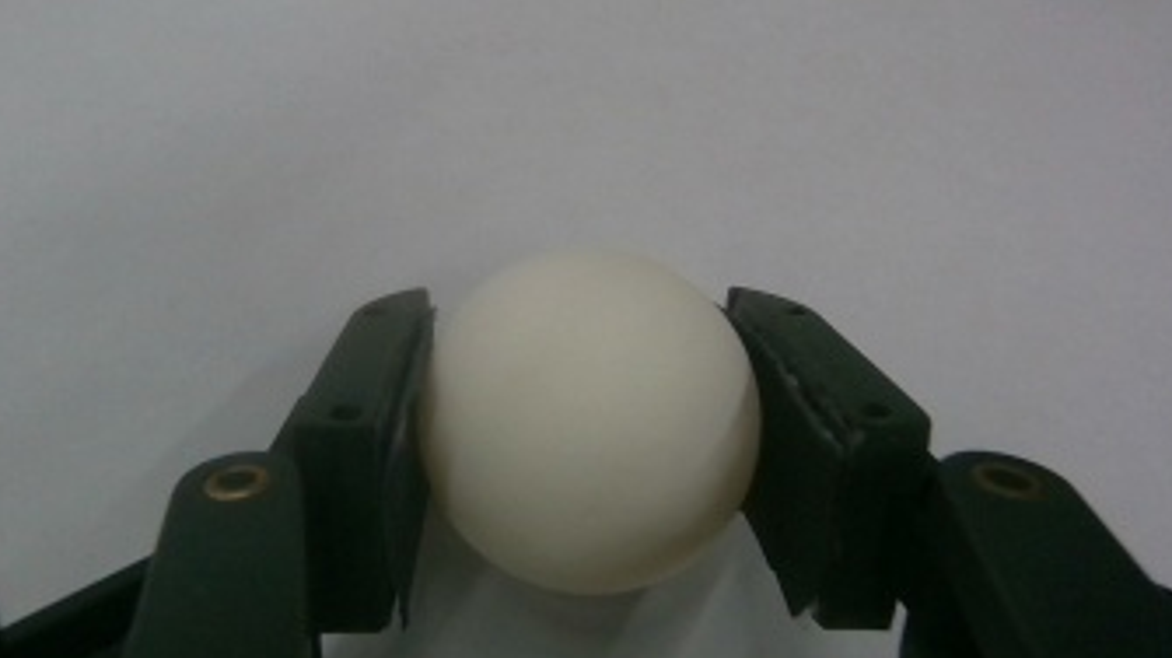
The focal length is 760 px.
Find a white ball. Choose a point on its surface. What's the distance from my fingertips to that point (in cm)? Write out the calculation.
Where the fingertips would meet: pixel (573, 348), depth: about 11.2 cm
White ball: pixel (589, 404), depth: about 6.6 cm
Forward = object depth - fingertip depth = 6.6 - 11.2 = -4.6 cm
Right of the fingertips: about -0.3 cm
Down from the fingertips: about 0.2 cm
Straight-line distance = sqrt(forward^2 + right^2 + down^2) = sqrt((-4.6)^2 + (-0.3)^2 + 0.2^2) = 4.6 cm
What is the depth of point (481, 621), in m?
0.097
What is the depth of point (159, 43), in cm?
14.2
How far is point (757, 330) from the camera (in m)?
0.081
